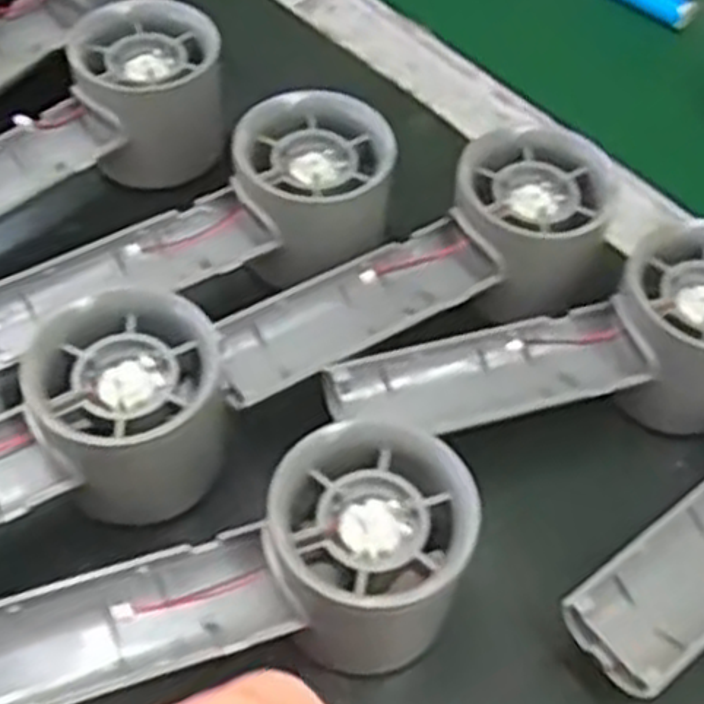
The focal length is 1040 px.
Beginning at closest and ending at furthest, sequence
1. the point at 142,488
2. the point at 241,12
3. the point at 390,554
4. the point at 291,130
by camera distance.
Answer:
1. the point at 390,554
2. the point at 142,488
3. the point at 291,130
4. the point at 241,12

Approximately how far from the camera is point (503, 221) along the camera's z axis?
36.4cm

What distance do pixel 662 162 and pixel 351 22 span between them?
18.5 cm

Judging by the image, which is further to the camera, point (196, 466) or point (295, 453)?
point (196, 466)

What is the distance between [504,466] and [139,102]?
19.5cm

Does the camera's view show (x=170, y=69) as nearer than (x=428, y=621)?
No

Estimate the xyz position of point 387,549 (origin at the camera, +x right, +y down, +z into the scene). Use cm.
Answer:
(1.0, 5.6, 29.7)

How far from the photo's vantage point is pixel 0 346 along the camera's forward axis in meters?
0.355

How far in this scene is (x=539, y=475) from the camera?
0.378 meters

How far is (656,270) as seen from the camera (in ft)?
1.172

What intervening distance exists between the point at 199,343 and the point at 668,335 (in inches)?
6.08

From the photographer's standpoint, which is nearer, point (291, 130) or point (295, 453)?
point (295, 453)

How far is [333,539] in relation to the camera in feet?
0.978

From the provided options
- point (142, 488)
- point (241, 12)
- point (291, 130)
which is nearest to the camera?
point (142, 488)

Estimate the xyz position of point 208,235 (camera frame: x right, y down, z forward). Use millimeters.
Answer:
(-52, -42, 374)

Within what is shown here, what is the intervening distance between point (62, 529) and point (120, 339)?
0.067 meters

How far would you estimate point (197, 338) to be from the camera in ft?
1.079

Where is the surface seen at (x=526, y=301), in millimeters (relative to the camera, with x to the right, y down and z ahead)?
(63, -18, 371)

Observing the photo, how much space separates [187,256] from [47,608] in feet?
0.429

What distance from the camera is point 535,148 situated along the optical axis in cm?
38.5

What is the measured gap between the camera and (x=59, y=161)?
0.394 metres

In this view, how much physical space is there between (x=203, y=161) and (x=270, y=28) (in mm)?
78

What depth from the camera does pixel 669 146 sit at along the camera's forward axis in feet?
1.803
